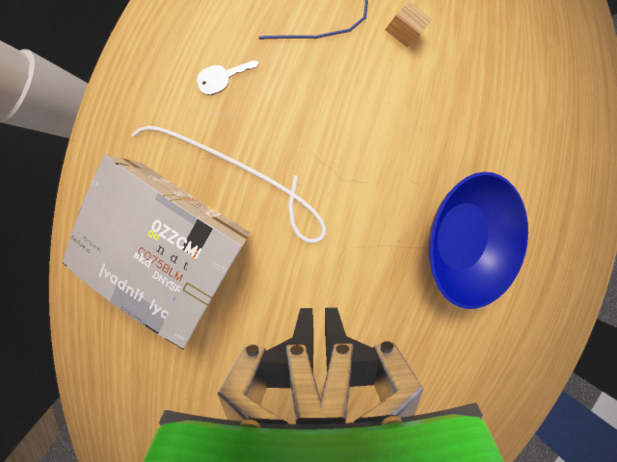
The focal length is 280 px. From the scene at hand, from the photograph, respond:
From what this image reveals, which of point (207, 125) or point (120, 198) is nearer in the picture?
point (120, 198)

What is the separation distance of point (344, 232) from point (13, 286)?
2.443 feet

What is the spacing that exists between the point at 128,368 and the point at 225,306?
0.143m

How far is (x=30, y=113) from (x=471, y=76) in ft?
1.641

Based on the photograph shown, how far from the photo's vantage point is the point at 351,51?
22.5cm

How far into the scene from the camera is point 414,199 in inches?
9.88

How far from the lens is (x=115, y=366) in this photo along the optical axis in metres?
0.236

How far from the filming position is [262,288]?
0.244 m

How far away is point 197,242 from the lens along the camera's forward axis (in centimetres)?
17.1

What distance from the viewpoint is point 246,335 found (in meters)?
0.248

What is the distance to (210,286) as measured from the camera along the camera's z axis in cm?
17.6

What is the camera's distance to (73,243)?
15.9 cm

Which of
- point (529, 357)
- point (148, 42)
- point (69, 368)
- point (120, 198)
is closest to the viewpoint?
point (120, 198)

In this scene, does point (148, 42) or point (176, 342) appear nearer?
point (176, 342)

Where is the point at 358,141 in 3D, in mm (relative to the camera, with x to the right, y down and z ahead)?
(43, -79, 237)

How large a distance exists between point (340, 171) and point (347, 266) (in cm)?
8.4

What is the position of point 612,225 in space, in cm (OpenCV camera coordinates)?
(57.4, -1.0, 31.2)
